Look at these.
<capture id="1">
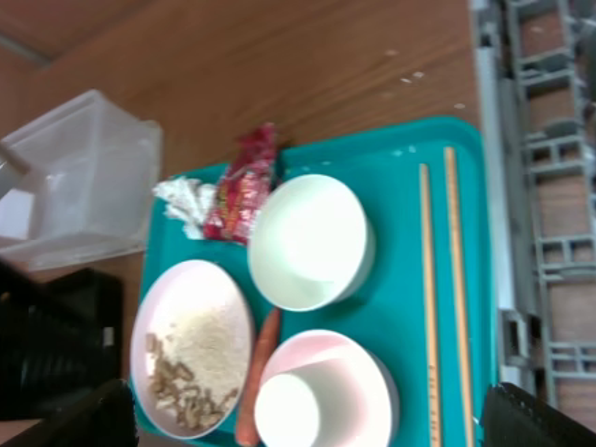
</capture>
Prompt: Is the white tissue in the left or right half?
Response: Left

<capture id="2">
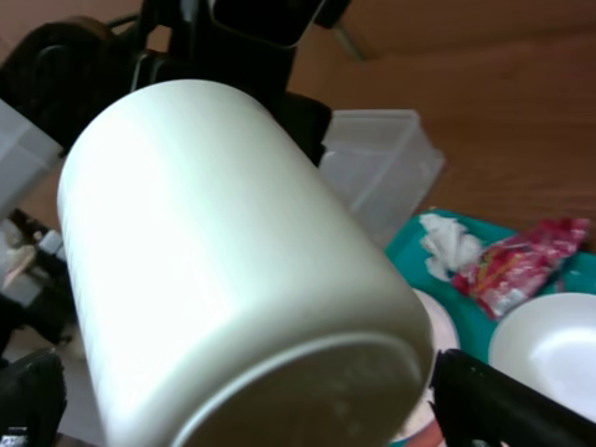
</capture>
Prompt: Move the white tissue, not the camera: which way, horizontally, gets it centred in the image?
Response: Left

